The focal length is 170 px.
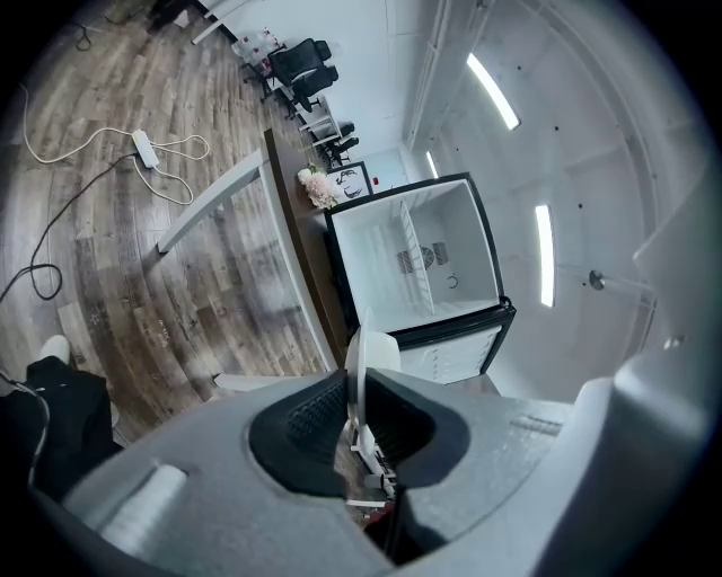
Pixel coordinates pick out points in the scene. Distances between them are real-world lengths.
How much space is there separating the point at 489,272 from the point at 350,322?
0.441 m

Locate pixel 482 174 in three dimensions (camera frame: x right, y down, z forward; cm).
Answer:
(276.0, -254.6, 289.1)

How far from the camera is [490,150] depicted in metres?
2.345

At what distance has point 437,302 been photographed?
59.5 centimetres

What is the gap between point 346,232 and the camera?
1.899 feet

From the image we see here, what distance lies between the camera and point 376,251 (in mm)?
670

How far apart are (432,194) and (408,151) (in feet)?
17.948

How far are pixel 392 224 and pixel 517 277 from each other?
3.842 metres

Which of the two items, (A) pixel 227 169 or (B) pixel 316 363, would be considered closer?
(A) pixel 227 169

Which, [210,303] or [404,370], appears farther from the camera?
[210,303]

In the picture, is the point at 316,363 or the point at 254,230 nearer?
the point at 254,230

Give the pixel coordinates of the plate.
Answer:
[358,355]

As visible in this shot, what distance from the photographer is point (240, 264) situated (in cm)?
101.5

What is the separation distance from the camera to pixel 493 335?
16.95 inches

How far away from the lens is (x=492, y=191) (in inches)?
110.88

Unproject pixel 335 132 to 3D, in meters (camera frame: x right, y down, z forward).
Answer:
(-0.572, -3.845, 3.320)

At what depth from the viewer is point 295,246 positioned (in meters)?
0.369

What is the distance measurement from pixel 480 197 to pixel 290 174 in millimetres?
527
